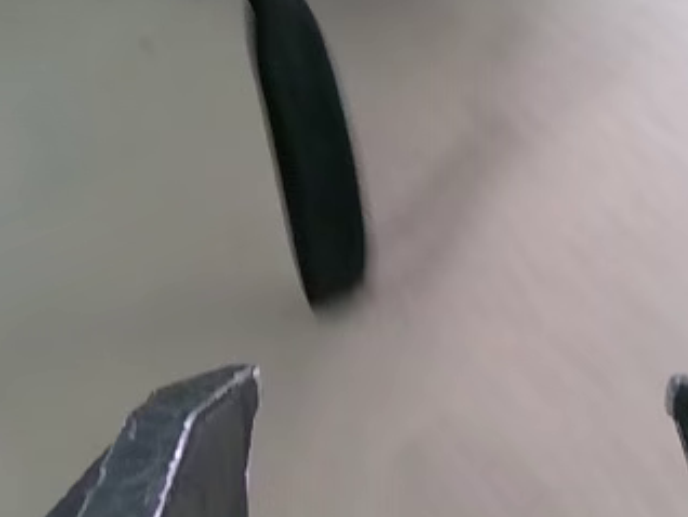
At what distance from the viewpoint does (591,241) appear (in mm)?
130

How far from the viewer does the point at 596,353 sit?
12.3 cm

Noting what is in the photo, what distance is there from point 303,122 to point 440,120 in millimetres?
28

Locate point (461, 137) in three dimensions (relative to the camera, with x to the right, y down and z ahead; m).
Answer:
(0.020, -0.020, 0.141)

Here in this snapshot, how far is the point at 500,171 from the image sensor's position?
138mm

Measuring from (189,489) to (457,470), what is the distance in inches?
2.23

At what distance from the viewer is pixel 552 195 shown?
0.441 ft

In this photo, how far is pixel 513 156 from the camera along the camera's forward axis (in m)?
0.138

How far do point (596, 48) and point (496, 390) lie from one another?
2.40 inches

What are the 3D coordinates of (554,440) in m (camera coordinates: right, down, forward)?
(0.030, 0.026, 0.118)

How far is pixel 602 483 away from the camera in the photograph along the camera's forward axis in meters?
0.113

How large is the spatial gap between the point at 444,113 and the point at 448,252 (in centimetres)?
2.5

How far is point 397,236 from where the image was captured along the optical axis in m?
0.137

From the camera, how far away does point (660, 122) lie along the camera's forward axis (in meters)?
0.134

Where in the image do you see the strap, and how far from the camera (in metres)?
[308, 152], 0.126 metres
